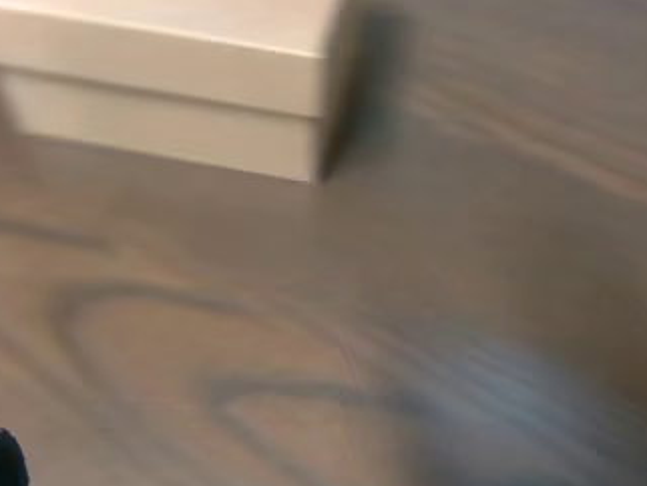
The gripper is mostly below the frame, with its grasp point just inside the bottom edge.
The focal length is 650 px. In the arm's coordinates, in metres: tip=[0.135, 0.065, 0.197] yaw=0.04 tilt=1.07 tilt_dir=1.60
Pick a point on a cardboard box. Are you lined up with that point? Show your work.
Cardboard box: pixel (153, 11)
Going straight down, the gripper lands: below the picture
Gap right in the picture ≈ -0.091 m
Gap up in the picture ≈ 0.257 m
Picture right, in the arm's axes = (cos(yaw), sin(yaw)) = (cos(0.04), sin(0.04)) = (0.999, 0.040)
Picture up, in the arm's axes = (-sin(yaw), cos(yaw)) = (-0.040, 0.999)
Move = gap right × picture right + gap up × picture up = -0.091 × (0.999, 0.040) + 0.257 × (-0.040, 0.999) = (-0.101, 0.253) m
Target = tip + move = (0.135, 0.065) + (-0.101, 0.253) = (0.034, 0.318) m
Length of the move = √((-0.101)² + 0.253²) = 0.272 m
Lined up (within 0.02 m)? 0.272 ≥ 0.02, so no
